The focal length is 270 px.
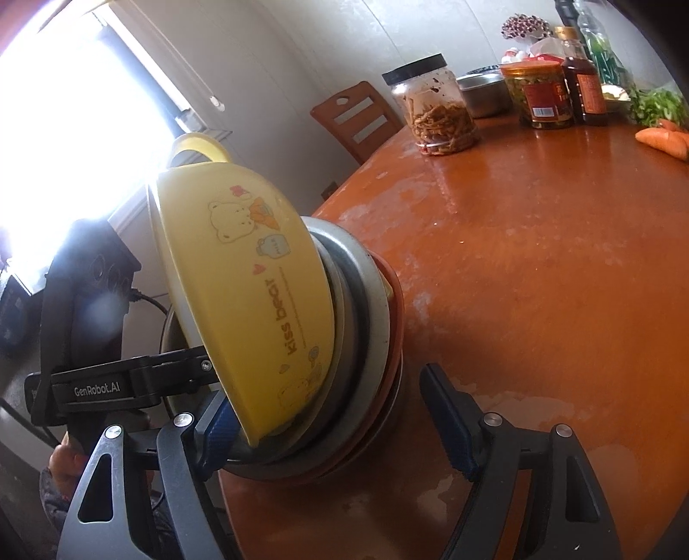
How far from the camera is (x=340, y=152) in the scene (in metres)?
1.257

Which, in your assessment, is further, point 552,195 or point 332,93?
point 332,93

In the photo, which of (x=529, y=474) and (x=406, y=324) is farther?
(x=406, y=324)

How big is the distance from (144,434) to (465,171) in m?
0.346

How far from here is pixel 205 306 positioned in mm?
62

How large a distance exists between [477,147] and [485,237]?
0.199 meters

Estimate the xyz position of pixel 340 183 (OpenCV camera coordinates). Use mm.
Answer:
(3, -574, 1293)

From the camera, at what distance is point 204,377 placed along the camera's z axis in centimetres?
10.9

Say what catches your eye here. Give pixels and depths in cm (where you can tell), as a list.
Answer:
- pickle jar (538,95)
- steel bowl (482,91): 29.5 cm
- yellow bear-print bowl (244,275): 7.0 cm
- orange table (538,280): 13.4 cm
- sauce bottle (580,85)
- red plate (394,309)

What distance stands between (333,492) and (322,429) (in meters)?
0.060

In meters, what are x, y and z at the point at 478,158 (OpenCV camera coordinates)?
(0.170, -0.167, 0.263)

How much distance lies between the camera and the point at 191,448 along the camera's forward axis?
62 millimetres

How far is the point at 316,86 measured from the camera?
1.080m

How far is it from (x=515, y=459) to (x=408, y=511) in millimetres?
73

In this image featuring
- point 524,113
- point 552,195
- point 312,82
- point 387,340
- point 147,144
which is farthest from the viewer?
point 312,82

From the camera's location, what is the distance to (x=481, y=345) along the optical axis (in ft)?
0.438

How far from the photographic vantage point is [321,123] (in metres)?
0.892

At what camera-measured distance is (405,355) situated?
0.158 m
